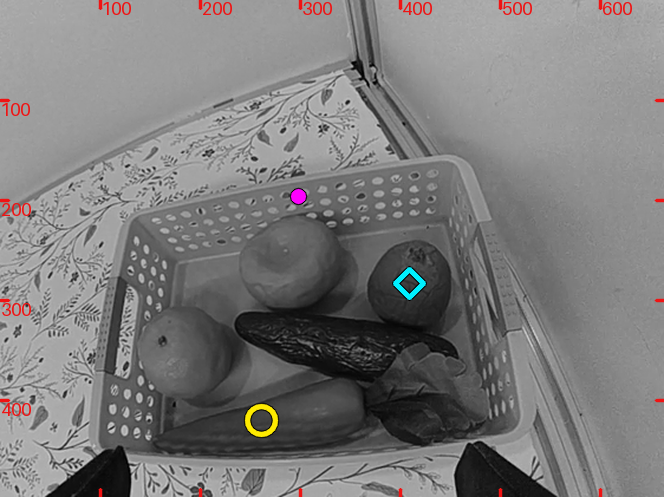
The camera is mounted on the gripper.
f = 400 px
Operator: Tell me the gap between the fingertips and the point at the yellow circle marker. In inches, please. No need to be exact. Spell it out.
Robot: seven inches
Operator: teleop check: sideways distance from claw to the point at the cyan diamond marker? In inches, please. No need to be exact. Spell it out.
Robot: three inches right
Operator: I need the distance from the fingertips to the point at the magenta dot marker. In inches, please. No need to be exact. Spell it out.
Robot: ten inches
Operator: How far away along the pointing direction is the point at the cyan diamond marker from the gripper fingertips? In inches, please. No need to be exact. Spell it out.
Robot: seven inches
